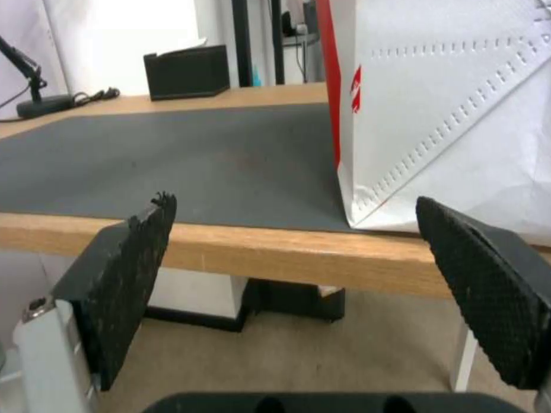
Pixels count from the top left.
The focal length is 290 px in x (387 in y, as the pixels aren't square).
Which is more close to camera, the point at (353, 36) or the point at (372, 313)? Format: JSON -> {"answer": "point at (353, 36)"}
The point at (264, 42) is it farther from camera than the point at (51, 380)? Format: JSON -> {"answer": true}
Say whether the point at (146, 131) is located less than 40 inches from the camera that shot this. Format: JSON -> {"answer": true}
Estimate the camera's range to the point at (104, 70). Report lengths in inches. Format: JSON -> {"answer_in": 39}
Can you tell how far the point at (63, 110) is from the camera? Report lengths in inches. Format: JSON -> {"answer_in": 34}
